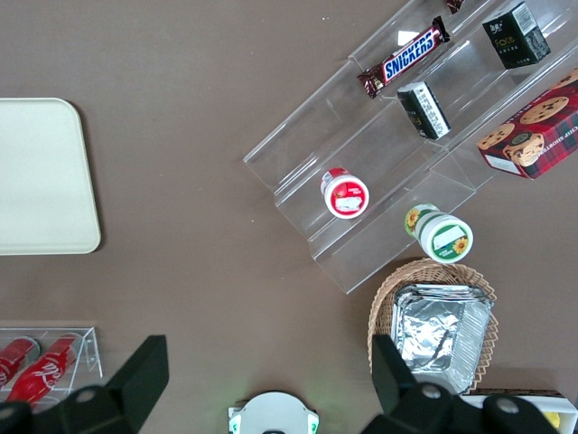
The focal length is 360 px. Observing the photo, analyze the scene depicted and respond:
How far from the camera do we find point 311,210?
59.8 cm

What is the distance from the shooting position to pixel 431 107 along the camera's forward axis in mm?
427

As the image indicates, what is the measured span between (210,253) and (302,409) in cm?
36.1

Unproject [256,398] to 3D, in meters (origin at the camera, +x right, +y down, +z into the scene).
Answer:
(-0.075, 0.361, 0.706)

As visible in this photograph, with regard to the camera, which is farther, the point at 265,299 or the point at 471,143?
the point at 265,299

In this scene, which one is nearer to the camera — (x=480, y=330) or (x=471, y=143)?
(x=471, y=143)

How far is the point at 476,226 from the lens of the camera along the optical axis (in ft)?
2.062

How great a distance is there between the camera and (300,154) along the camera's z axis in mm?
582

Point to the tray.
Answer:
(45, 177)

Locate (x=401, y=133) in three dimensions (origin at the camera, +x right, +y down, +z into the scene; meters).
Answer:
(0.173, -0.131, 0.581)

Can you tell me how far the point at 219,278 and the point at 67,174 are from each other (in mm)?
297

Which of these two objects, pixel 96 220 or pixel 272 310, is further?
pixel 272 310

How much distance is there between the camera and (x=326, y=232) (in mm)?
590

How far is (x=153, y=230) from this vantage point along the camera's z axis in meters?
0.613

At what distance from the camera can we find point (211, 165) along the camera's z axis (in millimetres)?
583

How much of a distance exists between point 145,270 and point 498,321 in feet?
2.187

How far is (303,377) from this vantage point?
712 mm

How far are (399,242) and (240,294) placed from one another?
11.73 inches
